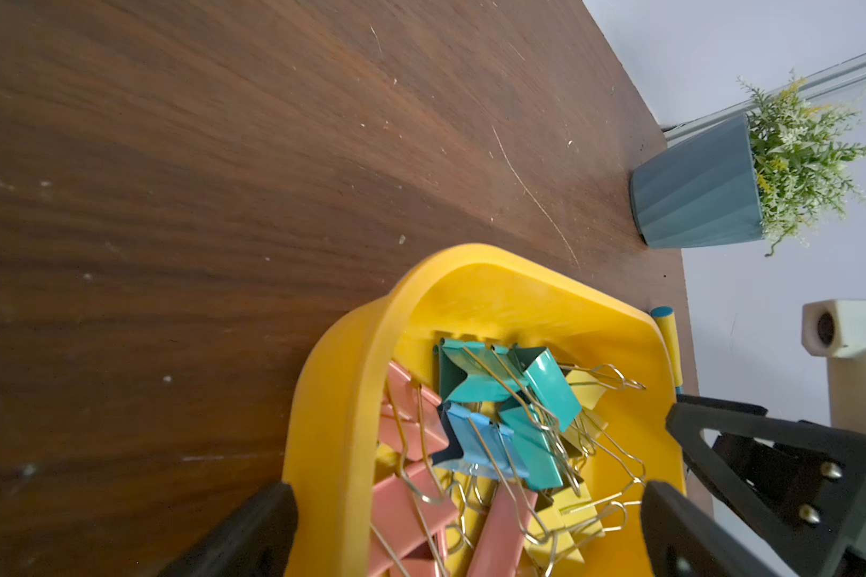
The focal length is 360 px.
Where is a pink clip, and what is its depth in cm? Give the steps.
Position in the image: (500, 544)
Edge pixels: (483, 526), (525, 539)
Size in the image = √((525 - 483)² + (539 - 526)²) = 44 px
Actual size ≈ 2.1 cm
Distance from the camera = focal length × actual size / size in the image = 360 × 2.1 / 44 = 17.2 cm
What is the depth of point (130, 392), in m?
0.096
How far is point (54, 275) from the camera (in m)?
0.089
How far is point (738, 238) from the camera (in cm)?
40.4
